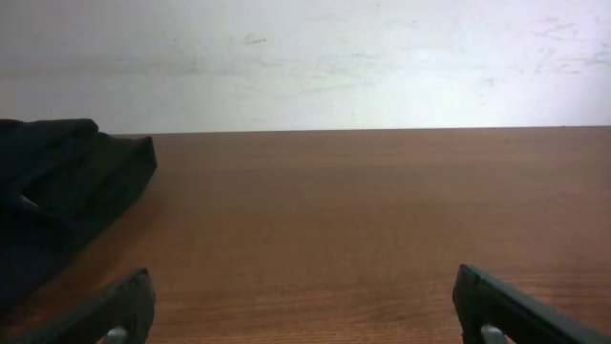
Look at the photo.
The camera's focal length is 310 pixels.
Range to the point at 507,115? A rough figure will do. Tell me briefly.
25 inches or so.
Camera-to-point at 452,57 range? A rough figure will do. Tell me briefly.
Estimated at 23 inches.
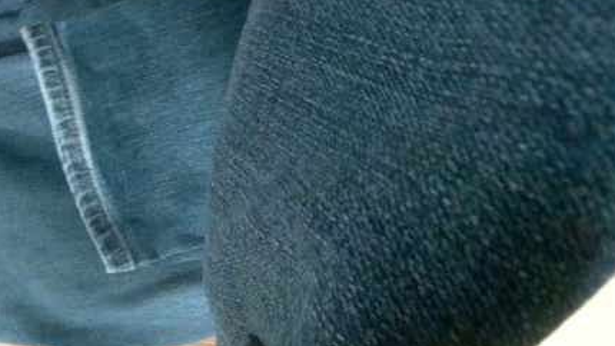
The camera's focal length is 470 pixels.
Range to the point at 176,332? A rough figure will do. Tell me briefly.
12 inches or so.
Camera-to-point at 599,342 range? A rough figure will do. Tell me briefly.
Estimated at 10 inches.
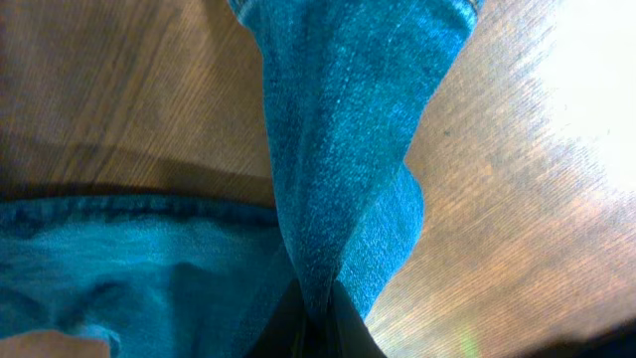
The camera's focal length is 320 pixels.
Range to the point at 124,164? A rough figure will do. Tell me briefly.
9 inches or so.
Camera-to-point at 588,163 range? A rough figure will do. Tell me briefly.
Estimated at 6 inches.
